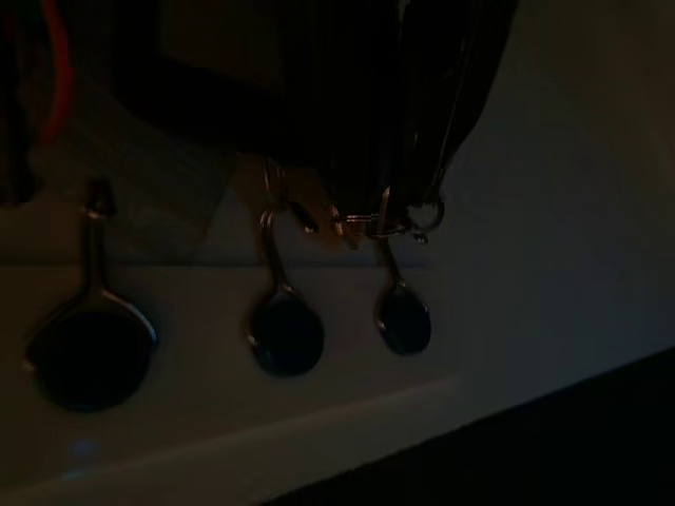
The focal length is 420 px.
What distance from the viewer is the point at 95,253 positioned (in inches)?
3.71

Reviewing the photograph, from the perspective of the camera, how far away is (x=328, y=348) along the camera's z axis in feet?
0.42

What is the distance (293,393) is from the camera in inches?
4.71

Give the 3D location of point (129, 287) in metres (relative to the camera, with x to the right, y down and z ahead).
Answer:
(-0.049, 0.006, 0.098)

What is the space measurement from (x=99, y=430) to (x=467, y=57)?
102 mm

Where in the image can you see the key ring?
(440, 216)

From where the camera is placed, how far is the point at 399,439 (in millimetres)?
141

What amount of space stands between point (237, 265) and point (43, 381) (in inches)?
1.96

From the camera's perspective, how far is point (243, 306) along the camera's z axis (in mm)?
115

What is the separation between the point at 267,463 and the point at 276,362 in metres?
0.03

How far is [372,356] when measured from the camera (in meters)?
0.14

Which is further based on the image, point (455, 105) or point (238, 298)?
point (238, 298)

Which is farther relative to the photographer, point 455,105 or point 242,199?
point 242,199

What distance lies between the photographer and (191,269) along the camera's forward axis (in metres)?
0.11

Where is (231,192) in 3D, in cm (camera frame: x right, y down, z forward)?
(-3.0, -1.9, 11.5)

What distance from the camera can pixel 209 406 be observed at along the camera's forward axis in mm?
105

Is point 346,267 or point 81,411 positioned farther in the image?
point 346,267

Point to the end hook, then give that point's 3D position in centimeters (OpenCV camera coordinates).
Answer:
(404, 313), at (2.2, 1.8, 14.9)

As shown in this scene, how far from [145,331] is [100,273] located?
16mm
